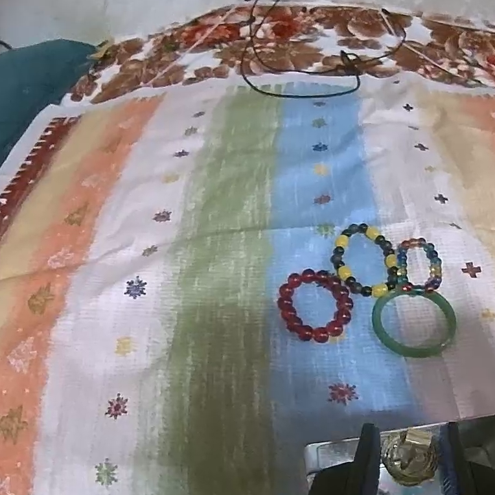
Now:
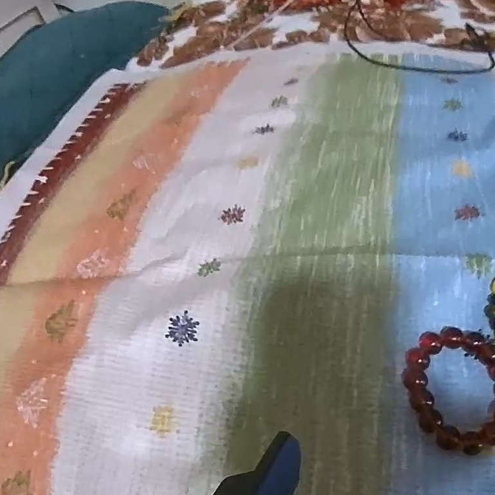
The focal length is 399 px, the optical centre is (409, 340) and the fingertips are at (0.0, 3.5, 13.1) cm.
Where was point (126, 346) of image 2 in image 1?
[96, 302]
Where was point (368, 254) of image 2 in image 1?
[254, 231]
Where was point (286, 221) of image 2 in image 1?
[200, 216]
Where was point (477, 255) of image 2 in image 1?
[325, 224]
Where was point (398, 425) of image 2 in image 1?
[274, 329]
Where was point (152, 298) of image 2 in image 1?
[112, 272]
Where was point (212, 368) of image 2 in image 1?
[156, 309]
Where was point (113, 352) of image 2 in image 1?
[87, 308]
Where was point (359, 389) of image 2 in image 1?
[250, 312]
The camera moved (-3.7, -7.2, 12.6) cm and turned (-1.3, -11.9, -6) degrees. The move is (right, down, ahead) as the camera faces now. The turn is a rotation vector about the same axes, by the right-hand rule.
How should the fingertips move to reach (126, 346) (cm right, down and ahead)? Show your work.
Match in image 1: (96, 302)
Lens distortion: too large to triangulate
Depth by eye ≈ 21.6 cm
Right of the camera ≈ -18.7 cm
Down from the camera ≈ 0.4 cm
From the fingertips = (right, down, depth) - fingertips = (-18.7, 0.4, 21.6) - (0.0, 3.5, 13.1) = (-18.7, -3.1, 8.5) cm
Between the fingers? no
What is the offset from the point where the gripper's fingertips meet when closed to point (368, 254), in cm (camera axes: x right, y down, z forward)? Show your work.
Match in image 1: (254, 231)
Lens distortion: too large to triangulate
Depth by eye ≈ 26.6 cm
Right of the camera = (x - centre x) × depth / focal length = (368 - 409) × 26.6 / 399 = -2.7 cm
Down from the camera = (y - centre y) × depth / focal length = (254 - 340) × 26.6 / 399 = -5.7 cm
From the fingertips = (right, down, depth) - fingertips = (-2.7, -5.7, 26.6) - (0.0, 3.5, 13.1) = (-2.7, -9.2, 13.5) cm
Between the fingers? no
